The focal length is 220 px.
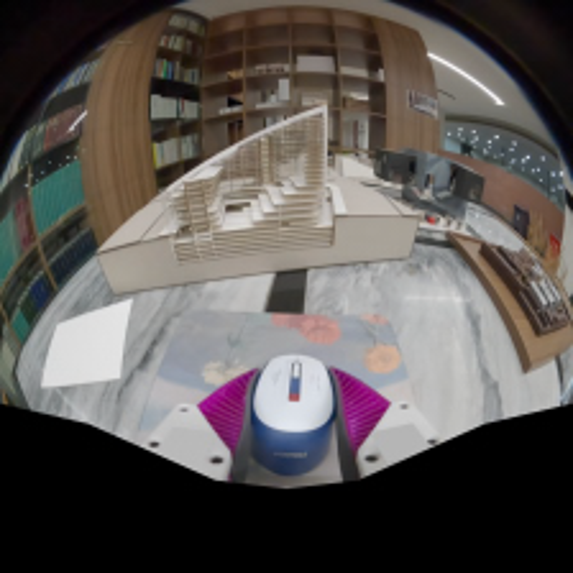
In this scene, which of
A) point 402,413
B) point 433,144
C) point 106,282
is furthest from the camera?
point 433,144

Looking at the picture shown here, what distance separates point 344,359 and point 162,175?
2477mm

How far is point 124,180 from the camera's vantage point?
1.117 m

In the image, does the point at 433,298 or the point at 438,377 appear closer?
the point at 438,377

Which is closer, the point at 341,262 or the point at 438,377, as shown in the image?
the point at 438,377

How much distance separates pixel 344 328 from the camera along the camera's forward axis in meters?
0.249

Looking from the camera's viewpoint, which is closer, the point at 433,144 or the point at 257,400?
the point at 257,400

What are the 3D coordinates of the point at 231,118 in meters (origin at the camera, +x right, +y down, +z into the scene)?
(-0.717, -2.163, 2.224)

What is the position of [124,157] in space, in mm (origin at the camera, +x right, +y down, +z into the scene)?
(-1151, -909, 1038)

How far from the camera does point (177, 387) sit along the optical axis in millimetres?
186

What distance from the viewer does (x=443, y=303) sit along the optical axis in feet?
0.906

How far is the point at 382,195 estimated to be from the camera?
416 millimetres

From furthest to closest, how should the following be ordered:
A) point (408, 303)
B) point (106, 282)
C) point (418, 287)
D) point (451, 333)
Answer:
point (106, 282), point (418, 287), point (408, 303), point (451, 333)

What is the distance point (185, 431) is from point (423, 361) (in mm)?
234

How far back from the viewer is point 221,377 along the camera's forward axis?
0.200m

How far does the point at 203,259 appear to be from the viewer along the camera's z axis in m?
0.305

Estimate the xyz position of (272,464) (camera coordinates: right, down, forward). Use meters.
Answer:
(-0.010, 0.117, 0.111)

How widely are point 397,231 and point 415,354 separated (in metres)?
0.212

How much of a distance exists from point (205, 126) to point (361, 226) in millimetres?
2943

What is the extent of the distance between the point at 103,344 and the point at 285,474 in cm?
27.4

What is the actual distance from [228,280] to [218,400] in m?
0.241

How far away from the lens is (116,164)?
98.9cm

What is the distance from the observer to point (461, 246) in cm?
39.1
